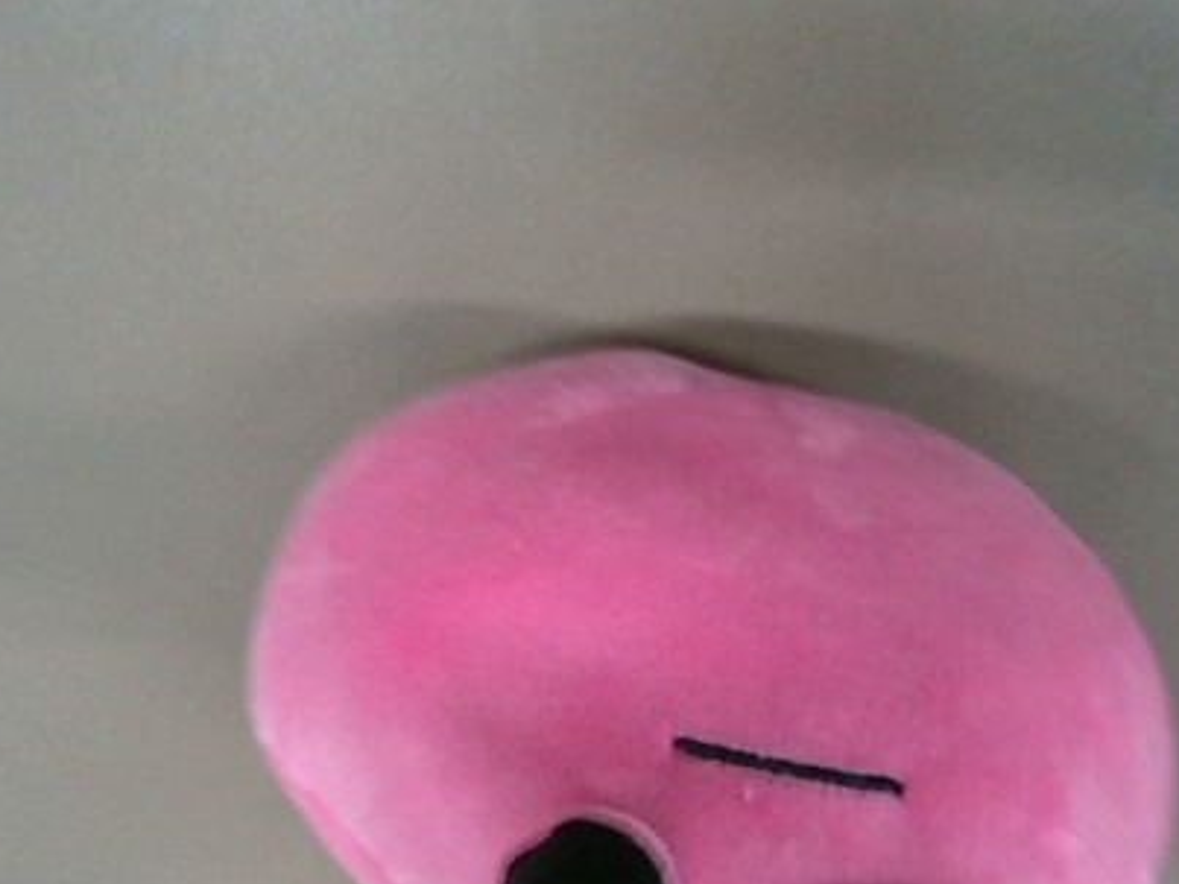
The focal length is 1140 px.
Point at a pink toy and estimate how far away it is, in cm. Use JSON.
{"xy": [686, 604], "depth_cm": 19.5}
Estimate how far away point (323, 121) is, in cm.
25.0
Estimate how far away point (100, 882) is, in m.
0.36
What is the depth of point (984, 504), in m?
0.25
